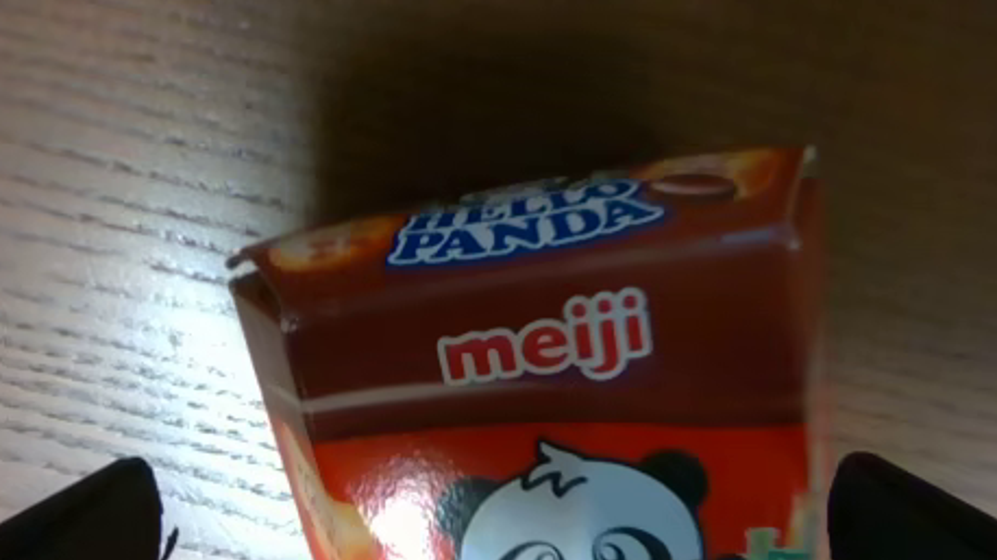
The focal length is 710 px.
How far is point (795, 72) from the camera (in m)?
0.115
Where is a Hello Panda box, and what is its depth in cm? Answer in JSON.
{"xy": [530, 343], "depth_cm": 8.1}
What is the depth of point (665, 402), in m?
0.083
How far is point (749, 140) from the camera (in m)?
0.117
